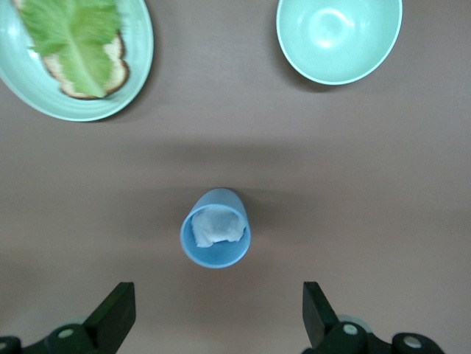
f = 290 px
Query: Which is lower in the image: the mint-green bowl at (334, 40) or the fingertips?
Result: the fingertips
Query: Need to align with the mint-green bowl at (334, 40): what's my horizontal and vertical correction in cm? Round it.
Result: right 13, then up 22
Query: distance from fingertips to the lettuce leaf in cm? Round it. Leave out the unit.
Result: 34
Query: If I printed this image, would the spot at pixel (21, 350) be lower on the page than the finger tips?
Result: yes
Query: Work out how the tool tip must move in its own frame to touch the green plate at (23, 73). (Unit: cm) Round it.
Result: left 26, then up 18, then forward 21
